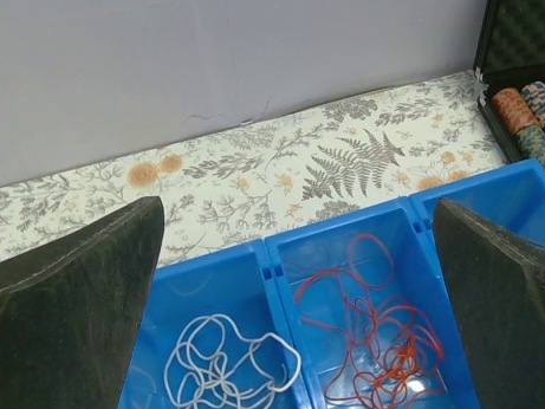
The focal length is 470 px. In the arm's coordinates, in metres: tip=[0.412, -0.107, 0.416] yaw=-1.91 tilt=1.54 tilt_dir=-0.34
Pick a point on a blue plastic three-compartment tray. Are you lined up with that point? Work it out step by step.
Blue plastic three-compartment tray: pixel (250, 280)
Where the gripper would land if it went straight down: (302, 389)
Gap right in the picture ≈ -0.054 m
Gap up in the picture ≈ 0.112 m
Picture right, in the arm's axes = (cos(yaw), sin(yaw)) = (cos(-1.91), sin(-1.91)) = (-0.333, -0.943)
Picture up, in the arm's axes = (-sin(yaw), cos(yaw)) = (0.943, -0.333)
Move = gap right · picture right + gap up · picture up = -0.054 · (-0.333, -0.943) + 0.112 · (0.943, -0.333) = (0.124, 0.014) m
Goal = tip + move = (0.412, -0.107) + (0.124, 0.014) = (0.536, -0.093) m
Distance to move = √(0.124² + 0.014²) = 0.125 m
Lined up (within 0.02 m)? 0.125 ≥ 0.02, so no
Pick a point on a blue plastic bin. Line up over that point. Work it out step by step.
Blue plastic bin: pixel (516, 194)
Where the gripper would land if it went straight down: (302, 389)
Gap right in the picture ≈ 0.237 m
Gap up in the picture ≈ 0.203 m
Picture right, in the arm's axes = (cos(yaw), sin(yaw)) = (cos(-1.91), sin(-1.91)) = (-0.333, -0.943)
Picture up, in the arm's axes = (-sin(yaw), cos(yaw)) = (0.943, -0.333)
Move = gap right · picture right + gap up · picture up = 0.237 · (-0.333, -0.943) + 0.203 · (0.943, -0.333) = (0.113, -0.291) m
Goal = tip + move = (0.412, -0.107) + (0.113, -0.291) = (0.525, -0.398) m
Distance to move = √(0.113² + (-0.291)²) = 0.312 m
Lined up to begin with (within 0.02 m)? 0.312 ≥ 0.02, so no
